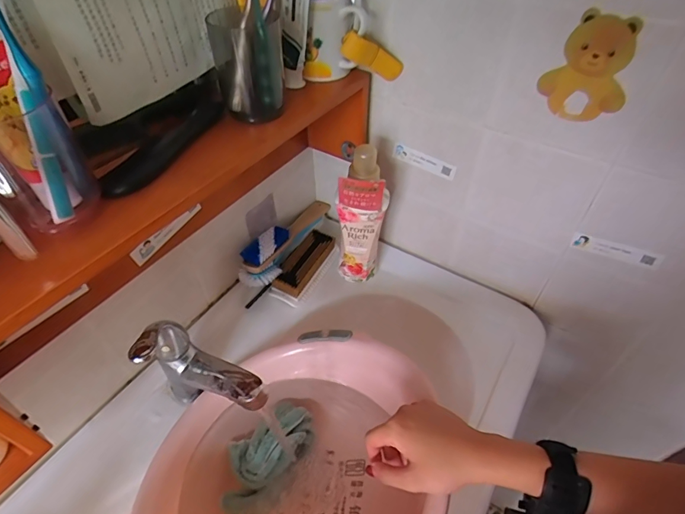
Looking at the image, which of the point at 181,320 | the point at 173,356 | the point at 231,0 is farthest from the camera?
the point at 181,320

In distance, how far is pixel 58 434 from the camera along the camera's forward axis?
50.2 centimetres

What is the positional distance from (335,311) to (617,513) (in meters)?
0.468

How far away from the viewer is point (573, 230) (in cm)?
55.9

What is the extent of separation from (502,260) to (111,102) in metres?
0.569

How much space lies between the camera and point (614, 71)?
0.430 meters

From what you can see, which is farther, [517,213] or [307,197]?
[307,197]

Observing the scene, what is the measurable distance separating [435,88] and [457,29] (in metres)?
0.076

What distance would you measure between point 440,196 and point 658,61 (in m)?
0.305

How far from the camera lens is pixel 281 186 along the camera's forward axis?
0.696 metres

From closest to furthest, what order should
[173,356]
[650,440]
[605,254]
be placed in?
1. [173,356]
2. [605,254]
3. [650,440]

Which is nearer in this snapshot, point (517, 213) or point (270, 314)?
point (517, 213)

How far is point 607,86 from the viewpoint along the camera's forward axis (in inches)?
17.22

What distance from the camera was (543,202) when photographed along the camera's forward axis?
0.558 metres

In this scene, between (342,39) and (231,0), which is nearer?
(231,0)

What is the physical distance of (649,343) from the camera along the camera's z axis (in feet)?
1.989

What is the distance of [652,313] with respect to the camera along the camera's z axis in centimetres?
57.2

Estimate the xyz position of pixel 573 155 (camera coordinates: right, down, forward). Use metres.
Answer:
(0.283, -0.125, 0.502)

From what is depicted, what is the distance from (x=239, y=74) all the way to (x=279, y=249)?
31.3cm

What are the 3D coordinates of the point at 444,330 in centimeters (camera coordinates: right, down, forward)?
(17.3, 12.5, 69.7)

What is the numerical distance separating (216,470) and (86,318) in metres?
0.269

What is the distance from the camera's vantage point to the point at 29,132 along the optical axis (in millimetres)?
303

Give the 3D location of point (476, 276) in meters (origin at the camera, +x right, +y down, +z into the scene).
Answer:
(0.232, 0.035, 0.713)
